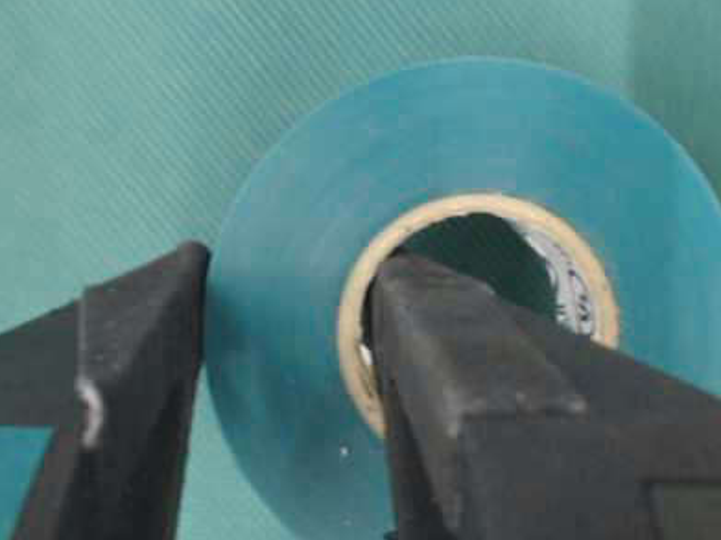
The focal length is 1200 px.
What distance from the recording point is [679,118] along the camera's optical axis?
0.193 m

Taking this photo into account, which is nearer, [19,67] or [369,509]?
[369,509]

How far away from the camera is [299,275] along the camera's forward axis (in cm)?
14.3

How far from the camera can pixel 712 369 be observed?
14.2 centimetres

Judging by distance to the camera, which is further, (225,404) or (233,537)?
(233,537)

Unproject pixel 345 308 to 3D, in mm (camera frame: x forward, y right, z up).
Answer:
(141, -2, -5)

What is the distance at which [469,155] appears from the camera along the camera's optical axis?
14.5 centimetres

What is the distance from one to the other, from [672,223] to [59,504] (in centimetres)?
8.8

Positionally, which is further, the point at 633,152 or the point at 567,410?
the point at 633,152

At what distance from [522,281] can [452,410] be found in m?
0.068

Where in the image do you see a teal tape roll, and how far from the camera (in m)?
[661, 246], 0.143 m

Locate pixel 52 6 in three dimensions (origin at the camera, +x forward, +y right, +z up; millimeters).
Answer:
(182, -47, 41)

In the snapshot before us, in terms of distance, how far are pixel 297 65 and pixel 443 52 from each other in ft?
0.076

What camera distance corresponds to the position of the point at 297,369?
143 millimetres

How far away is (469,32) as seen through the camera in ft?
0.621

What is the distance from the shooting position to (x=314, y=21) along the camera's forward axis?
18.6cm

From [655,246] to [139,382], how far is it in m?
0.067

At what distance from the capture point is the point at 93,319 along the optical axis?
0.115 meters
